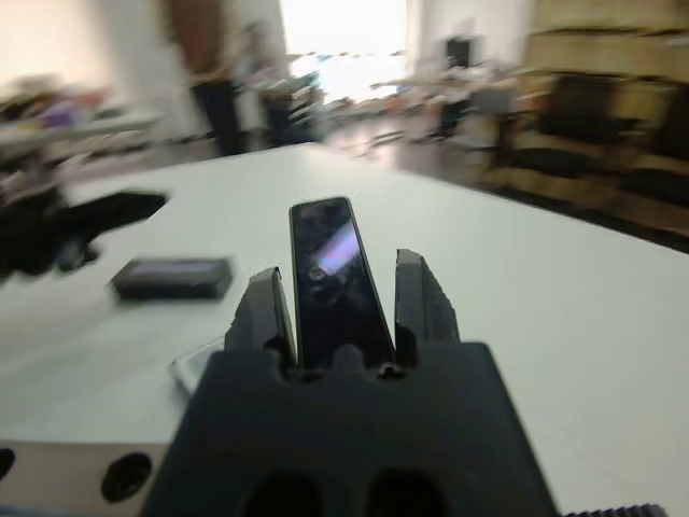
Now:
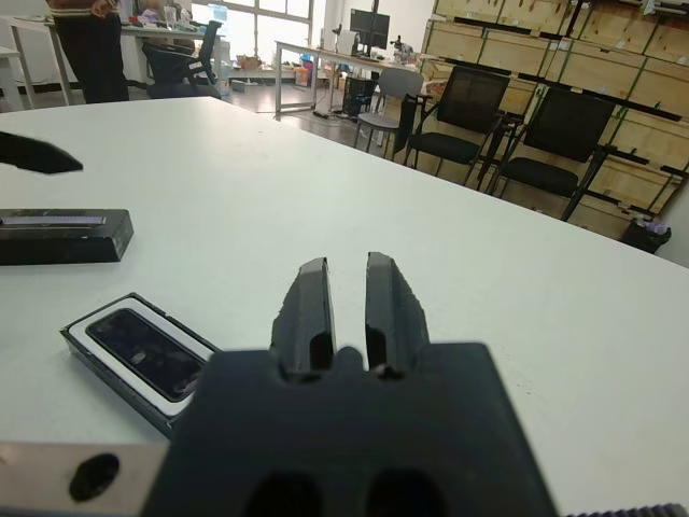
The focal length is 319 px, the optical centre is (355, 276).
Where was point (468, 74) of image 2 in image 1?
[573, 83]
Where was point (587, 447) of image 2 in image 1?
out of view
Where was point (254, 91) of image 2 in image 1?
[355, 124]
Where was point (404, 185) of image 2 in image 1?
[485, 219]
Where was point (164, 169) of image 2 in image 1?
[263, 217]
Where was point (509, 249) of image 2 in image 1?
[609, 292]
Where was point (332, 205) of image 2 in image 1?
[405, 244]
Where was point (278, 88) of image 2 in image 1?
[375, 121]
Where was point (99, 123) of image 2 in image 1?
[219, 178]
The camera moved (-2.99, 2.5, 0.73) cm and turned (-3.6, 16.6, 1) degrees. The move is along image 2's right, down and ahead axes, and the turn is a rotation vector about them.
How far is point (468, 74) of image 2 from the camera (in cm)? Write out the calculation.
Same point in image 1: (573, 83)
Lens distortion: small
Without the rotation = (573, 83) rotated by (3.6, -16.6, -1) degrees = (459, 81)
Parallax in x = 459 − 468 = -9 px, too small to triangulate
Depth by eye ≈ 205.3 cm
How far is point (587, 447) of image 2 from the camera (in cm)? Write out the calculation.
Same point in image 1: out of view, so can't triangulate
Depth by eye ≈ 21.5 cm
